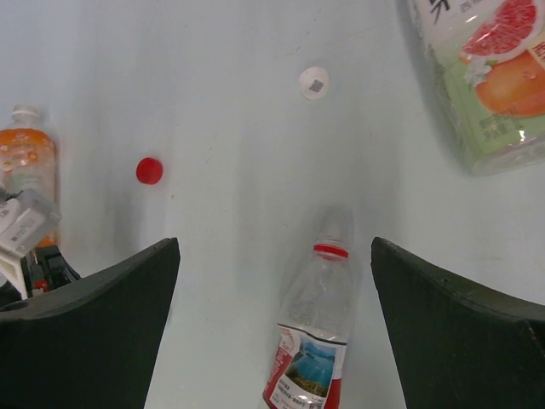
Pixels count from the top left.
Operator: How far laterally do the gripper fingers have to travel to be aligned with the label at (307, 366)?
Robot: That's 2.5 cm right.
Operator: Is the gripper more to the left than the orange-liquid bottle is? Yes or no?
Robot: no
Operator: Work out how far the gripper fingertips are from the red cap at (150, 168).
Robot: Approximately 29.1 cm.
Operator: To grab the small round white plastic cap at (312, 80), do I steer left or right?
Robot: Right, as far as I can tell.
Operator: Robot, how far forward along the gripper's axis is the small round white plastic cap at (312, 80) from your fingertips?
Robot: I'd say 23.2 cm.
Operator: Compute the depth of the orange-liquid bottle in camera coordinates.
Robot: It's roughly 43.2 cm from the lens.
